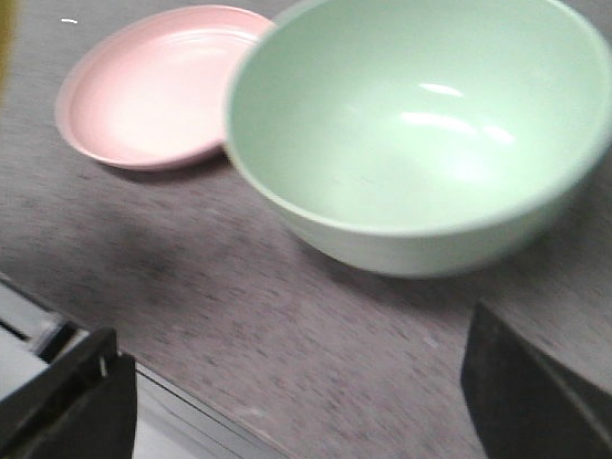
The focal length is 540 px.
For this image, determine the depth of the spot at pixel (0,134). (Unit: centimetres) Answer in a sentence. From where the picture was taken, the spot at pixel (0,134) is about 49.1 centimetres away.
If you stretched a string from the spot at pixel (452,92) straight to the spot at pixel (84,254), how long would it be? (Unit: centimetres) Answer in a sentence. As the crow flies, the spot at pixel (452,92) to the spot at pixel (84,254) is 27.8 centimetres.
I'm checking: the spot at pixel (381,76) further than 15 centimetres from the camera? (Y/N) Y.
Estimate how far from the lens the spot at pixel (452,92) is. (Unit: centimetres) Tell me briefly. The spot at pixel (452,92) sits 36.8 centimetres from the camera.
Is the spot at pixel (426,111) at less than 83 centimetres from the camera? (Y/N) Y.
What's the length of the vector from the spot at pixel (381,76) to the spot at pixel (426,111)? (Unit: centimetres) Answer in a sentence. Between the spot at pixel (381,76) and the spot at pixel (426,111), the distance is 3.9 centimetres.
